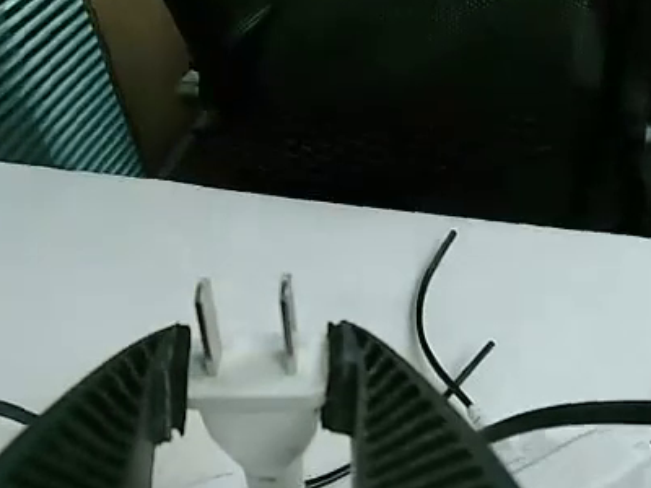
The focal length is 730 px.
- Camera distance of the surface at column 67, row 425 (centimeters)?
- 9.9 centimeters.
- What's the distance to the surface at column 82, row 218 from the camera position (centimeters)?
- Somewhere near 45.8 centimeters.
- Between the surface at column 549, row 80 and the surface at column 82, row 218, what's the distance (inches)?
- About 14.3 inches, straight-line.
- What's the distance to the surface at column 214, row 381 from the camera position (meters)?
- The depth is 0.124 meters.
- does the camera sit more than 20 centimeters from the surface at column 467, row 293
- Yep
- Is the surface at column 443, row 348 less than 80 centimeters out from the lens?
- Yep
